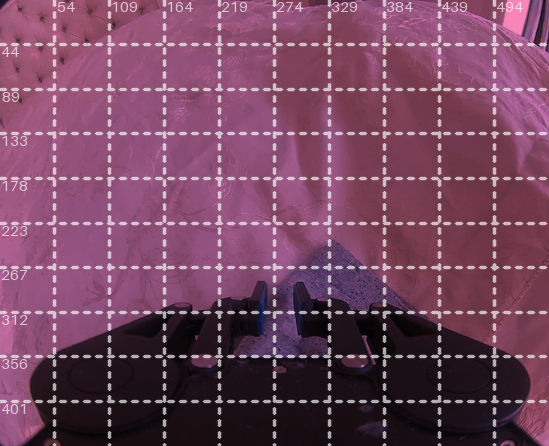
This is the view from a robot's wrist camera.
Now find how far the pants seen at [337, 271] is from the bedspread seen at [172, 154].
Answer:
0.229 meters
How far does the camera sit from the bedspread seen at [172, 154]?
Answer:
Roughly 0.278 meters.
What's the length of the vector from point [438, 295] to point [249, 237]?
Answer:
It comes to 0.163 meters.
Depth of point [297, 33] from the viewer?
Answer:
It's roughly 0.335 meters from the lens.
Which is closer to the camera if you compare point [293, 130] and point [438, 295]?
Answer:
Point [438, 295] is nearer the lens.
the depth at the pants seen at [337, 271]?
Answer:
It's about 0.191 meters away.
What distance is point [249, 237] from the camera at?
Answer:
Its depth is about 0.215 meters.
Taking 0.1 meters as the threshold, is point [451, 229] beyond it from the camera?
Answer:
Yes
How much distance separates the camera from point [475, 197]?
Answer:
Around 0.165 meters.
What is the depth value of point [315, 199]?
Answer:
Estimated at 0.220 meters.
